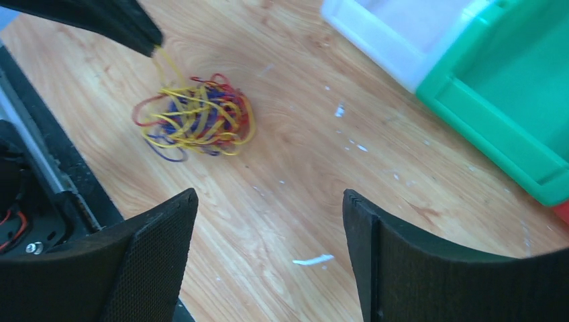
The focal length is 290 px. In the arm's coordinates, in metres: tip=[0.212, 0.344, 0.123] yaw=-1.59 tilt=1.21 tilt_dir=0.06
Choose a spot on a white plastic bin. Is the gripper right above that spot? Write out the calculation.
White plastic bin: pixel (415, 23)
Going straight down, the gripper lands at: (302, 222)
Gap right in the picture ≈ 0.119 m
Gap up in the picture ≈ 0.188 m
Picture right, in the arm's axes = (cos(yaw), sin(yaw)) = (cos(-1.59), sin(-1.59)) = (-0.019, -1.000)
Picture up, in the arm's axes = (-sin(yaw), cos(yaw)) = (1.000, -0.019)
Move = gap right × picture right + gap up × picture up = 0.119 × (-0.019, -1.000) + 0.188 × (1.000, -0.019) = (0.186, -0.123) m
Target = tip + move = (0.212, 0.344) + (0.186, -0.123) = (0.398, 0.221) m
Distance to move = √(0.186² + (-0.123)²) = 0.223 m
Lined up (within 0.02 m)? 0.223 ≥ 0.02, so no
